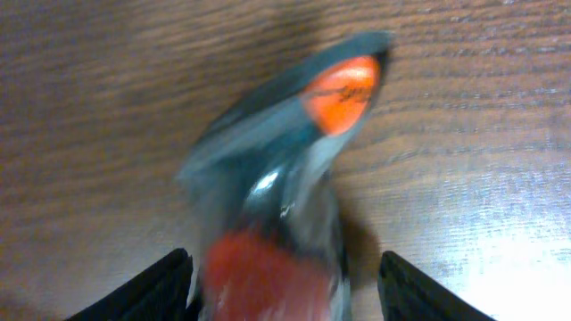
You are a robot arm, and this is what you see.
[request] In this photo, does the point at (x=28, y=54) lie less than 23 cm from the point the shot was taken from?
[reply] Yes
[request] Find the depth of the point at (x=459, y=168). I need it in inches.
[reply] 3.7 in from the camera.
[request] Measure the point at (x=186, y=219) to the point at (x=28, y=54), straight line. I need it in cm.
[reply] My estimate is 8.3 cm.
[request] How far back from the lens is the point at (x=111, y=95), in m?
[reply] Around 0.102 m.
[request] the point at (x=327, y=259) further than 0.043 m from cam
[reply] Yes
